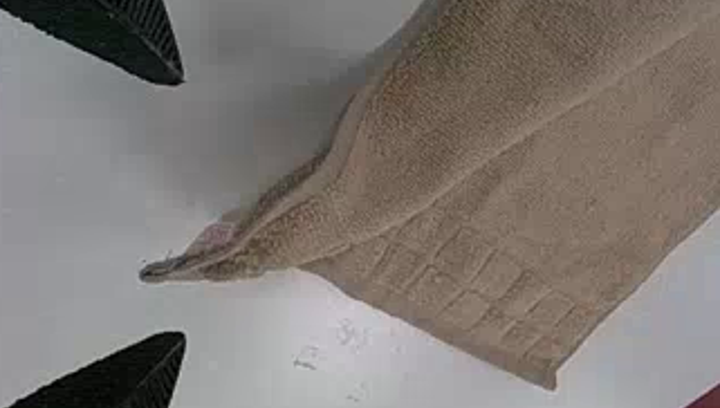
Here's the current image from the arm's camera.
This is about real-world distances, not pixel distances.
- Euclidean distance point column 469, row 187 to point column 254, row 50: 12.8 cm
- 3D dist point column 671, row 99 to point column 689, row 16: 4.5 cm
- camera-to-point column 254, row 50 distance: 20.7 cm
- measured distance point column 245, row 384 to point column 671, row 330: 31.3 cm
